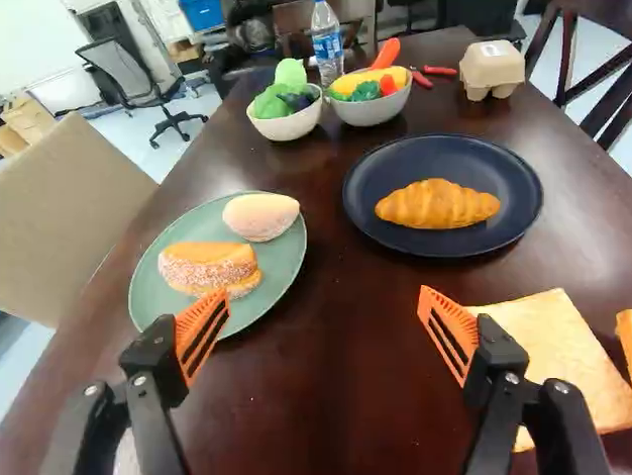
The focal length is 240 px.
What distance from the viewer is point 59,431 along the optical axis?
0.275 ft

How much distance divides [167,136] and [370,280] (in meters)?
3.101

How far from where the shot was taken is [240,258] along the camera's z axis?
0.911 ft

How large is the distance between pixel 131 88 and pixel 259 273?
2.645m

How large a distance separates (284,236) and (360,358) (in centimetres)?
19.2

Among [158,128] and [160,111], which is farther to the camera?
[160,111]

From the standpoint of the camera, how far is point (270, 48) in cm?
221.5

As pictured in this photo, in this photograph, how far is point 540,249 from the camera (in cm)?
26.1

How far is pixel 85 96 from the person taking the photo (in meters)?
3.599

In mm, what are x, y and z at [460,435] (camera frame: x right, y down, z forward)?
(115, 157, 179)

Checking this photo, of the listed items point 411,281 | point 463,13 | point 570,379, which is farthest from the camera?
point 463,13

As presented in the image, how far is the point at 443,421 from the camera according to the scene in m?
0.187

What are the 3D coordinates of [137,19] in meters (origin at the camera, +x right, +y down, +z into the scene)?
(-2.141, -2.615, 2.911)

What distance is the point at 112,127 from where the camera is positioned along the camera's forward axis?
325.3 cm

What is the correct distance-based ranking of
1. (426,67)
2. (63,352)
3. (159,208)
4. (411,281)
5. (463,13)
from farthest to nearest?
(463,13)
(426,67)
(159,208)
(63,352)
(411,281)

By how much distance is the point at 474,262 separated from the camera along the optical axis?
27.0 cm

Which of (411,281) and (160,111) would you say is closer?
(411,281)

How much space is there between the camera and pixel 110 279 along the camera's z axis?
1.222 feet

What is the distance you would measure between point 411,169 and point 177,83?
2816mm

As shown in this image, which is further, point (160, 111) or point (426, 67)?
point (160, 111)

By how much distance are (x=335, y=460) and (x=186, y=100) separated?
4032mm

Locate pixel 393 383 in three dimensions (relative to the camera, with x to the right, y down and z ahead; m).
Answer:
(0.070, 0.133, 0.212)

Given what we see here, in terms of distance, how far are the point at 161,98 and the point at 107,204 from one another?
1.985 m
